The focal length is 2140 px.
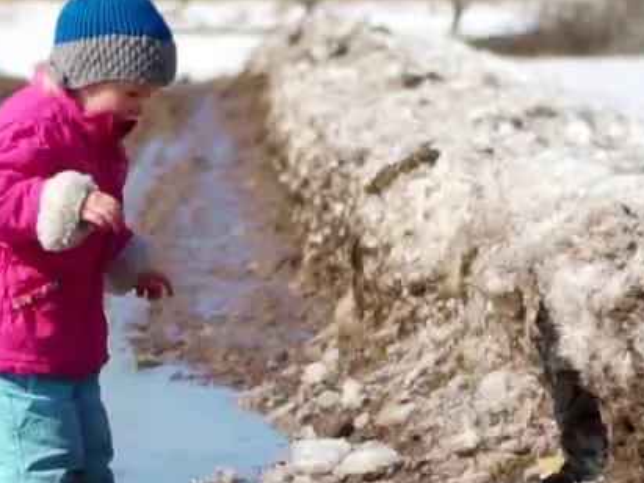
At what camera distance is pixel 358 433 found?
757 cm

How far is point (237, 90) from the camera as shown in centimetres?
2718

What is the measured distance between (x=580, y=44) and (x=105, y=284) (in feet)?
117

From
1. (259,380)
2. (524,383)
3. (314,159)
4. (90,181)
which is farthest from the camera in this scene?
(314,159)

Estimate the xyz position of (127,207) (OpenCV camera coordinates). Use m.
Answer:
(-1.41, -0.25, 15.60)

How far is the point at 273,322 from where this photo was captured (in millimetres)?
10349

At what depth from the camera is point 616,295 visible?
5.99m

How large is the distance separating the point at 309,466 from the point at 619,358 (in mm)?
1611

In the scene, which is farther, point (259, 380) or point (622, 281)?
point (259, 380)

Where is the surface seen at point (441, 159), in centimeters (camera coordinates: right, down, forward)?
(52, -36, 954)

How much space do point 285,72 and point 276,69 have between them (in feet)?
7.14

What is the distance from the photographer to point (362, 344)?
346 inches

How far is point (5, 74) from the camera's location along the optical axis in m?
38.7

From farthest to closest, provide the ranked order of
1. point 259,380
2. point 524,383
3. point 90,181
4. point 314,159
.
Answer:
point 314,159
point 259,380
point 524,383
point 90,181

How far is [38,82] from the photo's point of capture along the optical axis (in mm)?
5753

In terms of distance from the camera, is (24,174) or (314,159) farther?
(314,159)

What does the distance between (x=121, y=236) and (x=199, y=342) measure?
14.0ft

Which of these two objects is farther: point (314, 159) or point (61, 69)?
point (314, 159)

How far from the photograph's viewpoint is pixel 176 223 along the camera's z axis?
14.3 meters

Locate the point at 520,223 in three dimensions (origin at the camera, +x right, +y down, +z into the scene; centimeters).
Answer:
(67, -6, 742)

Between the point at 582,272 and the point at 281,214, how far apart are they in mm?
7941

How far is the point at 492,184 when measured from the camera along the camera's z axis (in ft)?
27.3

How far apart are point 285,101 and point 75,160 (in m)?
13.3
